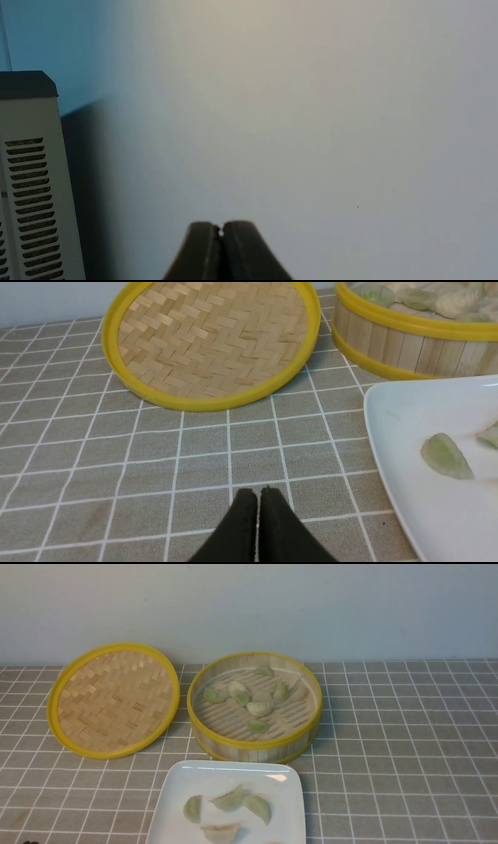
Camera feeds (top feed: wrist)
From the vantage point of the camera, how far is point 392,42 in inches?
25.34

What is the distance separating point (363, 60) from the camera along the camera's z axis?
2.192ft

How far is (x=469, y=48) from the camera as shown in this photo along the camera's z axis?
599 mm

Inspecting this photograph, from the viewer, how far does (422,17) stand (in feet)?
2.032

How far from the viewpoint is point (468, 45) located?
599 mm

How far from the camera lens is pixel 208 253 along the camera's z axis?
3.90 inches

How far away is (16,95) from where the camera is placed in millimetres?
835

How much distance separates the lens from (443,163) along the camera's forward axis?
0.636m

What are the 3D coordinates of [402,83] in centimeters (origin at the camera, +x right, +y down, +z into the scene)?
(17.1, -6.4, 64.7)

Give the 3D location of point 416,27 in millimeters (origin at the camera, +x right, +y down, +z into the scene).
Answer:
(181, -123, 625)

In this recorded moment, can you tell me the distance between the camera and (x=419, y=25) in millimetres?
622

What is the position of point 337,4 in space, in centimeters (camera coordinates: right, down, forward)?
(10.5, -16.1, 67.2)
